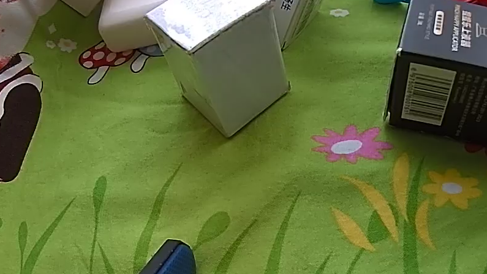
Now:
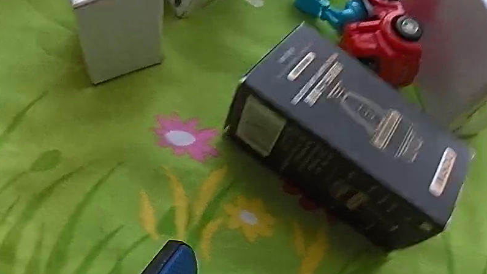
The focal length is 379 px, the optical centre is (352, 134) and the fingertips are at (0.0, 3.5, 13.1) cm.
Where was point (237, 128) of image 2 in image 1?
[402, 110]
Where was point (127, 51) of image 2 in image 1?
[256, 86]
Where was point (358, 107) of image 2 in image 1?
out of view
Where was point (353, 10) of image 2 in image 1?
out of view
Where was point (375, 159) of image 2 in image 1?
out of view
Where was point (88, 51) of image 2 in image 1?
[216, 101]
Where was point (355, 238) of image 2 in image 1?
out of view
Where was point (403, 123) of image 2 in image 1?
out of view
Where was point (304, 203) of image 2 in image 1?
out of view
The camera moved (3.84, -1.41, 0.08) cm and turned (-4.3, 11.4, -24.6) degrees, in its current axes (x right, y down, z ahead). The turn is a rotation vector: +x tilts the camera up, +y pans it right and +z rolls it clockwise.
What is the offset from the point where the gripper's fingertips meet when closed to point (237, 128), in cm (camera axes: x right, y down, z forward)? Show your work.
In image 1: (402, 110)
Lens distortion: small
Corrected for the turn = (402, 110) rotated by (4.3, -11.4, 24.6) degrees = (340, 89)
Disparity in x = 340 - 237 = 103 px
Pixels from centre = 340 - 352 = -12 px
Depth = (focal length · move right - pixels from centre · move ahead) / disparity = (379 · 3.84 - (-12) · 0.08) / 103 = (1455.36 - (-0.96)) / 103 = 1456.32 / 103 = 14.1 cm
Right of the camera ≈ -4.5 cm
Down from the camera ≈ -0.2 cm
Offset = (right, down, depth) - fingertips = (-4.5, -0.2, 14.1) - (0.0, 3.5, 13.1) = (-4.5, -3.7, 1.0) cm
Would the fingertips close on that exact spot? no
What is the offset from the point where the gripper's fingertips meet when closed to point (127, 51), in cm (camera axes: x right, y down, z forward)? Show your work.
In image 1: (256, 86)
Lens distortion: too large to triangulate
Depth ≈ 12.7 cm
Right of the camera ≈ -8.9 cm
Down from the camera ≈ -3.3 cm
Offset = (right, down, depth) - fingertips = (-8.9, -3.3, 12.7) - (0.0, 3.5, 13.1) = (-8.9, -6.8, -0.4) cm
Would the fingertips close on that exact spot? no
